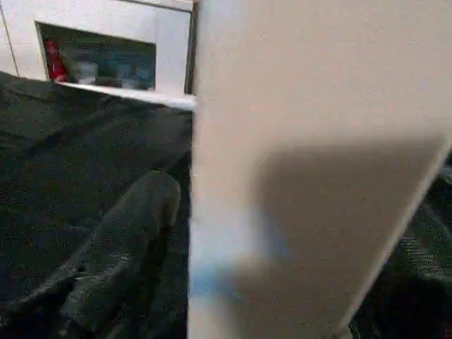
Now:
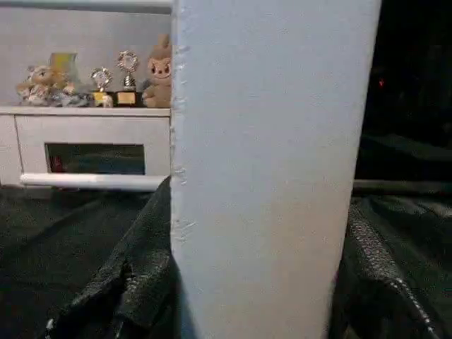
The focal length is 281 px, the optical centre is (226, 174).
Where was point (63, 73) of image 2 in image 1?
out of view
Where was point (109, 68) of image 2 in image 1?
out of view
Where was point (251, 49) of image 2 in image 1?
out of view
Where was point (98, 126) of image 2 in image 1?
[101, 9]
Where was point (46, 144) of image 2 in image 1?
[37, 23]
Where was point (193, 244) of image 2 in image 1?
out of view
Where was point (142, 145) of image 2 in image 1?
[154, 45]
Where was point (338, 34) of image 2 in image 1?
out of view
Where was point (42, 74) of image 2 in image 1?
out of view
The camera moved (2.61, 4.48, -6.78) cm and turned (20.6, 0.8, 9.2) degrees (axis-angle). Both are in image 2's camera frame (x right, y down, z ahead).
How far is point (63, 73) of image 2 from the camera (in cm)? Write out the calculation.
Match in image 1: out of view, so can't triangulate
Estimated depth ~ 87.9 cm
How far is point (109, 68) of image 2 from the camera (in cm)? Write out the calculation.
Match in image 1: out of view, so can't triangulate
Estimated depth ~ 86.7 cm
